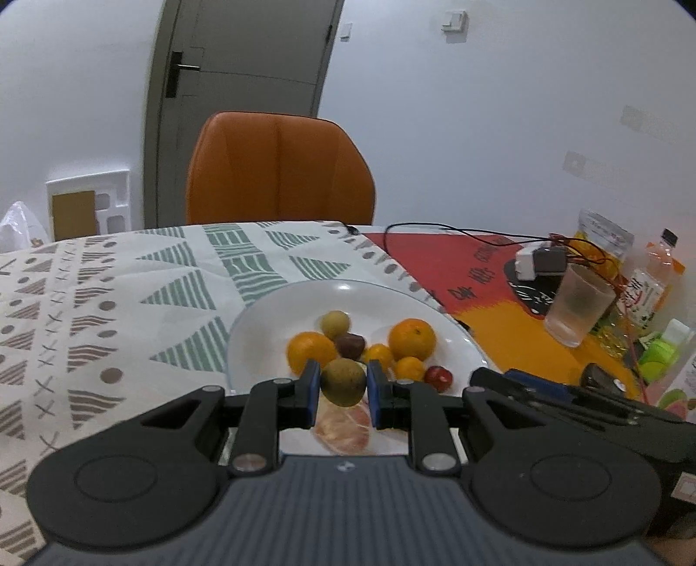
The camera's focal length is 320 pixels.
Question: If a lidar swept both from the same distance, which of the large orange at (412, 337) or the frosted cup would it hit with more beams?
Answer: the frosted cup

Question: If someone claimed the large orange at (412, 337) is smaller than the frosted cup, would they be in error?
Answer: no

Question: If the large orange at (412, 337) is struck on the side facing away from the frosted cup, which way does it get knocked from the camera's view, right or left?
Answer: right

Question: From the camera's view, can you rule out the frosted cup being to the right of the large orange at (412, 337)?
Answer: no

